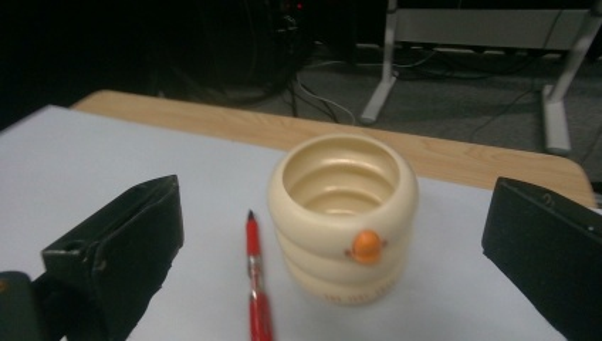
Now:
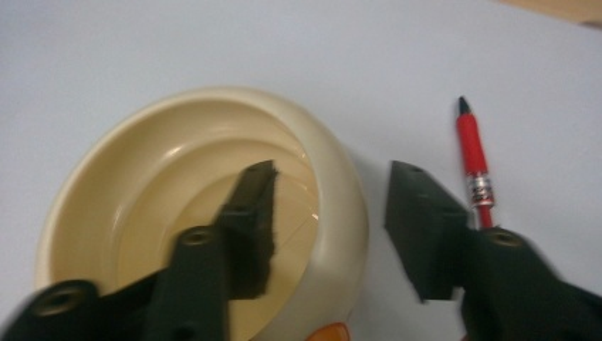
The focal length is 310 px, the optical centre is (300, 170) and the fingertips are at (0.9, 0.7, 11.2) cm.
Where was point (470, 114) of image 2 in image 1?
[254, 220]
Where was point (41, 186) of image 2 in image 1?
out of view
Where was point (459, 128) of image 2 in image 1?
[247, 227]
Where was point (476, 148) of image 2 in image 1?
[254, 240]
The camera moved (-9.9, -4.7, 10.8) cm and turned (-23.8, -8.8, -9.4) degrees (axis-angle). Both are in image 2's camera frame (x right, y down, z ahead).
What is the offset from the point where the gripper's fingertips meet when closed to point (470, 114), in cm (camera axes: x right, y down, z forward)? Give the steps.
In image 1: (254, 220)
Lens distortion: small
Corrected for the turn = (254, 220) rotated by (23.8, 8.8, 9.4) degrees = (305, 85)
Parallax in x = 305 − 470 = -165 px
Pixels from centre = 305 − 300 = 5 px
Depth = (focal length × move right − pixels from centre × move ahead) ÷ parallax = (310 × (-9.9) − 5 × 10.8) ÷ (-165) = (-3069 − 54) ÷ (-165) = -3123 ÷ (-165) = 18.9 cm
Right of the camera = (x − centre x) × depth ÷ focal length = (470 − 300) × 18.9 ÷ 310 = 10.4 cm
Down from the camera = (y − centre y) × depth ÷ focal length = (114 − 170) × 18.9 ÷ 310 = -3.4 cm
Offset = (right, down, depth) − fingertips = (10.4, -3.4, 18.9) − (0.9, 0.7, 11.2) = (9.5, -4.1, 7.7) cm
Between the fingers? no
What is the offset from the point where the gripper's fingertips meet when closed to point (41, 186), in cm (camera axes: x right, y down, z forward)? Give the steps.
In image 1: out of view, so can't triangulate
Depth by eye ≈ 21.9 cm
Right of the camera ≈ -18.5 cm
Down from the camera ≈ 1.2 cm
Offset = (right, down, depth) − fingertips = (-18.5, 1.2, 21.9) − (0.9, 0.7, 11.2) = (-19.4, 0.5, 10.7) cm
Between the fingers? no
